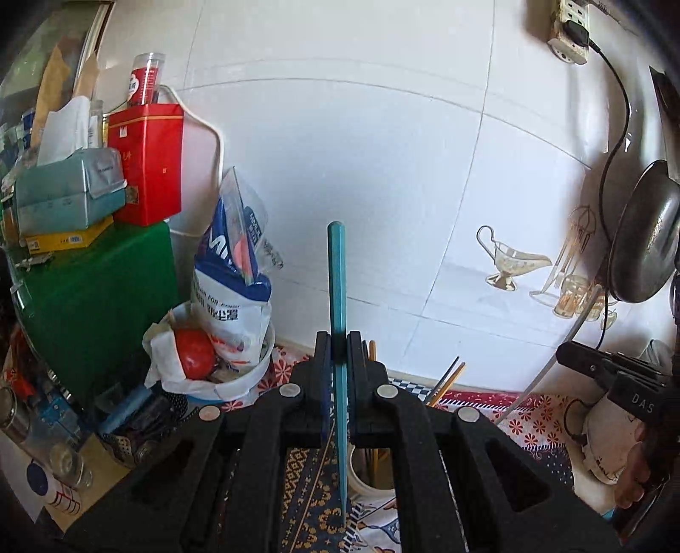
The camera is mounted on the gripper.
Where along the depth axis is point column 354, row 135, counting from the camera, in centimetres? about 28.5 centimetres
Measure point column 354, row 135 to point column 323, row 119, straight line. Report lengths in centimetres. about 4.5 centimetres
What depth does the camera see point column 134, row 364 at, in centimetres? about 30.1 centimetres
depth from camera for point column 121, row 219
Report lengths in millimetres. about 315 millimetres
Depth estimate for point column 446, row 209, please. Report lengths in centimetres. about 30.0 centimetres
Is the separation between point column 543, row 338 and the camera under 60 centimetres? yep
